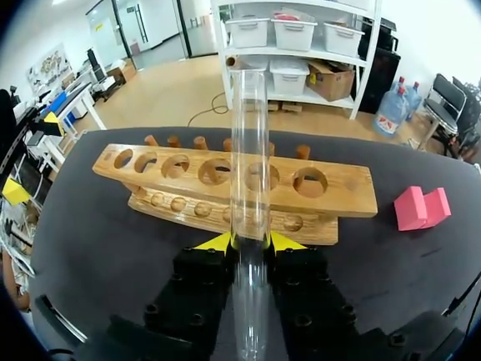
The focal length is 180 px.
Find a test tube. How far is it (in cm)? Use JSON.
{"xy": [251, 170], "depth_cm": 9.4}
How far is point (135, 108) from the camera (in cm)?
182.7
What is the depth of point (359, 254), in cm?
14.3
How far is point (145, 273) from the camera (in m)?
0.14
